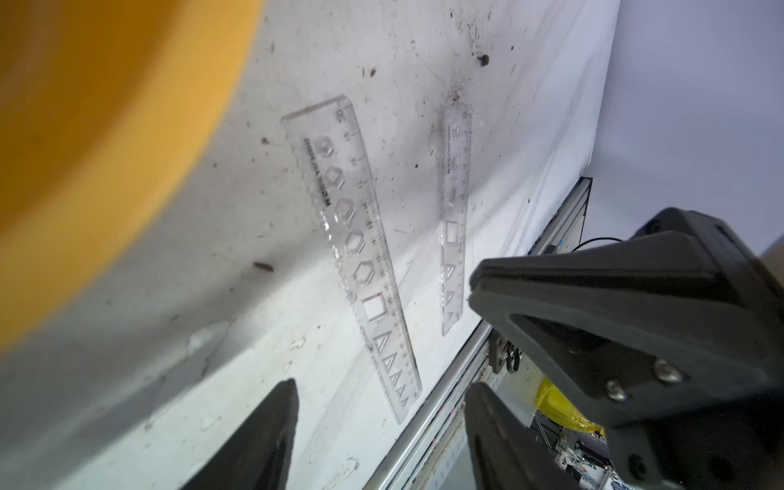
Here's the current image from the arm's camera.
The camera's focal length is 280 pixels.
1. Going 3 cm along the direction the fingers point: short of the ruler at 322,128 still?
Yes
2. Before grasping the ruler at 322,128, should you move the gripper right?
No
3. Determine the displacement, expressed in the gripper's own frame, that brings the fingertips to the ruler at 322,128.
2.5 cm left / 7.6 cm up / 5.2 cm forward
